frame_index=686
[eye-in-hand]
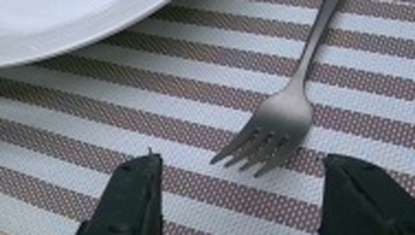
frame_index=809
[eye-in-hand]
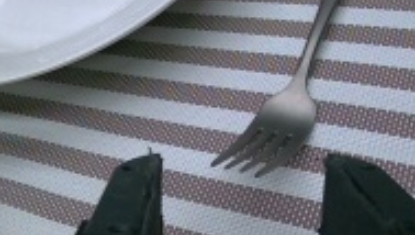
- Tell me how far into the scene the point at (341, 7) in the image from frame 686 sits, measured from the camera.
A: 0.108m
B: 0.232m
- B
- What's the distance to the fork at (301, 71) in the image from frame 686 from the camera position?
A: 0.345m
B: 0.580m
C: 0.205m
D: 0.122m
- C
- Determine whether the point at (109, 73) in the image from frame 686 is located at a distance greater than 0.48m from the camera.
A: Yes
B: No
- B
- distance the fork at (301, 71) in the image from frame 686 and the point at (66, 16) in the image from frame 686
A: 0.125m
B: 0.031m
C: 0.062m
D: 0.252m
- A
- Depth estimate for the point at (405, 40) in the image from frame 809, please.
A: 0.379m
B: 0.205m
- B
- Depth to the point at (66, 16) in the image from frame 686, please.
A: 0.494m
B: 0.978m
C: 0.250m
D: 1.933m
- C
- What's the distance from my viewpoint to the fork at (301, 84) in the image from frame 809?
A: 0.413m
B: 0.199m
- B
